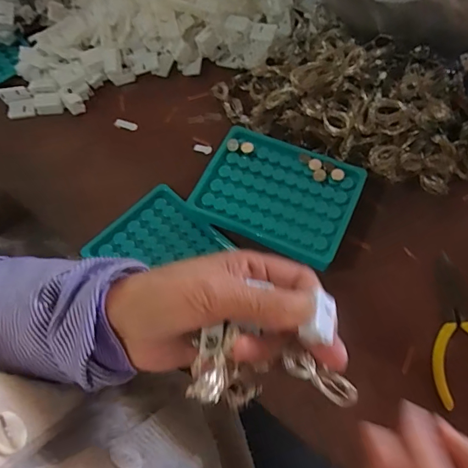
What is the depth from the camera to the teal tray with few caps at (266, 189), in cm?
37.1
